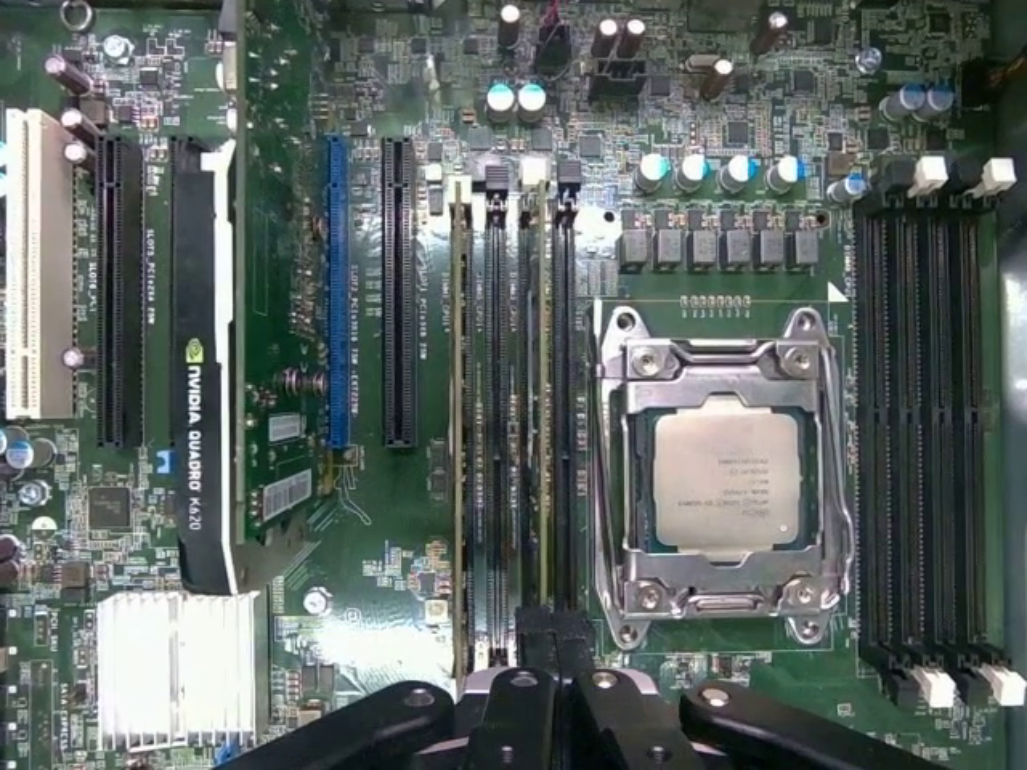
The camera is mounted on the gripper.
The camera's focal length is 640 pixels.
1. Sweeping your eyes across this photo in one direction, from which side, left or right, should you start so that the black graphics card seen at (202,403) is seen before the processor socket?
left
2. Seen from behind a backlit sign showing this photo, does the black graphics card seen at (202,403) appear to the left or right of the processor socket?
right
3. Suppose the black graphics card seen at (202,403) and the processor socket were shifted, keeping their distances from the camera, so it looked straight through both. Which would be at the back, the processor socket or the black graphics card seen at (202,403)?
the processor socket
